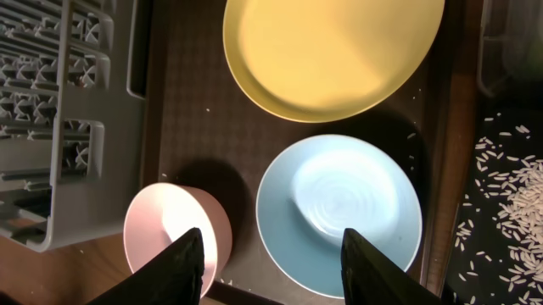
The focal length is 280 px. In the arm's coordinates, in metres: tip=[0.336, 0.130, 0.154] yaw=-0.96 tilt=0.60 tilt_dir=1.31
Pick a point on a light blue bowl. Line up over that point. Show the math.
Light blue bowl: pixel (336, 186)
Going straight down, the gripper lands at: (342, 194)
Offset right in the image ≈ -0.006 m
Offset up in the image ≈ 0.007 m
Image right, in the arm's axes = (cos(yaw), sin(yaw)) = (cos(-0.96), sin(-0.96)) = (0.574, -0.819)
Image up, in the arm's axes = (-sin(yaw), cos(yaw)) = (0.819, 0.574)
Move = offset right · image right + offset up · image up = -0.006 · (0.574, -0.819) + 0.007 · (0.819, 0.574) = (0.002, 0.009) m
Target = tip + move = (0.336, 0.130) + (0.002, 0.009) = (0.338, 0.139) m
Distance to move = √(0.002² + 0.009²) = 0.009 m
Lined up before the move (within 0.02 m)? 0.009 < 0.02, so yes
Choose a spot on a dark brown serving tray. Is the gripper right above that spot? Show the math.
Dark brown serving tray: pixel (215, 139)
Going straight down, the gripper lands at: (342, 194)
Offset right in the image ≈ -0.133 m
Offset up in the image ≈ 0.050 m
Image right, in the arm's axes = (cos(yaw), sin(yaw)) = (cos(-0.96), sin(-0.96)) = (0.574, -0.819)
Image up, in the arm's axes = (-sin(yaw), cos(yaw)) = (0.819, 0.574)
Move = offset right · image right + offset up · image up = -0.133 · (0.574, -0.819) + 0.050 · (0.819, 0.574) = (-0.035, 0.138) m
Target = tip + move = (0.336, 0.130) + (-0.035, 0.138) = (0.301, 0.268) m
Distance to move = √((-0.035)² + 0.138²) = 0.142 m
Lined up (within 0.02 m)? 0.142 ≥ 0.02, so no
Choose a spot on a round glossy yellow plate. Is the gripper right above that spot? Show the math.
Round glossy yellow plate: pixel (323, 54)
Going straight down, the gripper lands at: (342, 194)
Offset right in the image ≈ -0.017 m
Offset up in the image ≈ 0.124 m
Image right, in the arm's axes = (cos(yaw), sin(yaw)) = (cos(-0.96), sin(-0.96)) = (0.574, -0.819)
Image up, in the arm's axes = (-sin(yaw), cos(yaw)) = (0.819, 0.574)
Move = offset right · image right + offset up · image up = -0.017 · (0.574, -0.819) + 0.124 · (0.819, 0.574) = (0.092, 0.085) m
Target = tip + move = (0.336, 0.130) + (0.092, 0.085) = (0.428, 0.215) m
Distance to move = √(0.092² + 0.085²) = 0.125 m
Lined up (within 0.02 m)? 0.125 ≥ 0.02, so no
